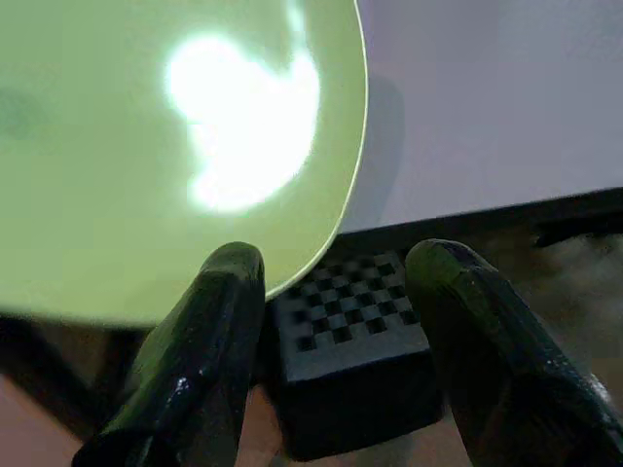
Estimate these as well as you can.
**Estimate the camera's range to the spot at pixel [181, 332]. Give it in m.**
0.064 m.

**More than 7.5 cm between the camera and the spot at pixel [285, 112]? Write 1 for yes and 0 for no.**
1

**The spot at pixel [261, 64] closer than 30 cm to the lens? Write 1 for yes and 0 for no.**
1

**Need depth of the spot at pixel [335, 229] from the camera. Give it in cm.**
13.7 cm.

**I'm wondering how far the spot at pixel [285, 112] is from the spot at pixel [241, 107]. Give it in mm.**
19 mm.

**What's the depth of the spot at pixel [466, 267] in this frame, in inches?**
3.1 in.

